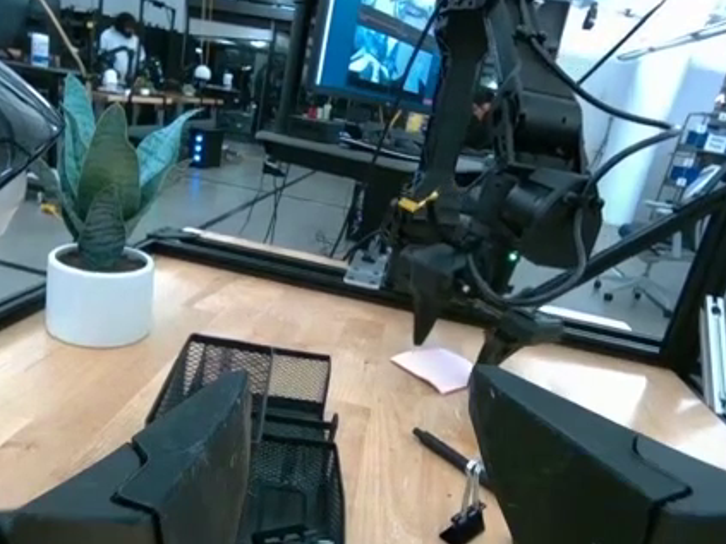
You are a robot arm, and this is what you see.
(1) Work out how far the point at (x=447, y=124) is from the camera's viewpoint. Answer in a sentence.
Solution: The point at (x=447, y=124) is at a depth of 705mm.
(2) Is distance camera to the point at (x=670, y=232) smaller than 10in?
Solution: no
